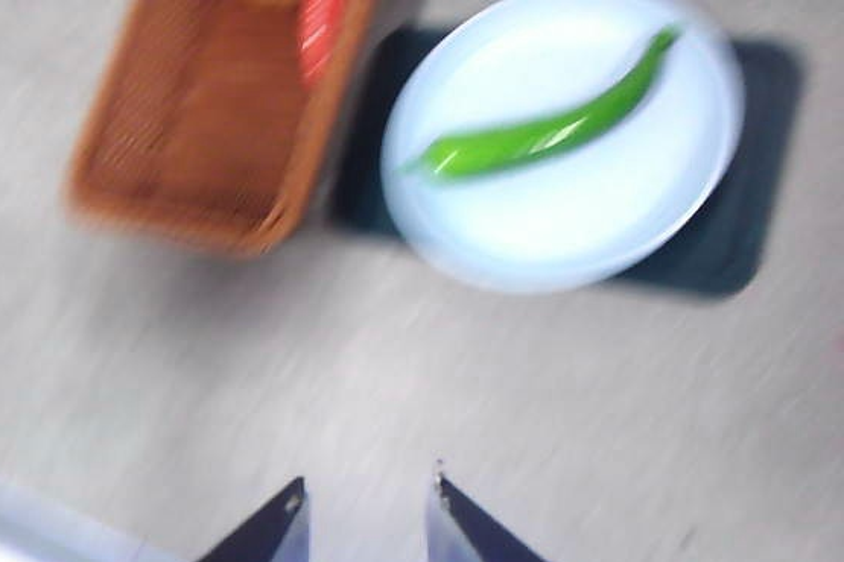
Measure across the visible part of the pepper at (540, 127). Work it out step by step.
True size ≈ 13.9 cm
Edge pixels: (440, 176), (659, 69)
Size in pixels = √((659 - 440)² + (176 - 69)²) = 244 px
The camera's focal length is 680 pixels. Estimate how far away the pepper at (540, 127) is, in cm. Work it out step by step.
Distance = focal length × true size / size in pixels = 680 × 13.9 / 244 = 38.7 cm
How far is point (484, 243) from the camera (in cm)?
43.2
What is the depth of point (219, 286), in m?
0.505
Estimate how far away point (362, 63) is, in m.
0.500
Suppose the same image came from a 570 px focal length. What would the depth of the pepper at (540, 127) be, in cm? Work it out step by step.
Distance = focal length × true size / size in pixels = 570 × 13.9 / 244 = 32.5 cm
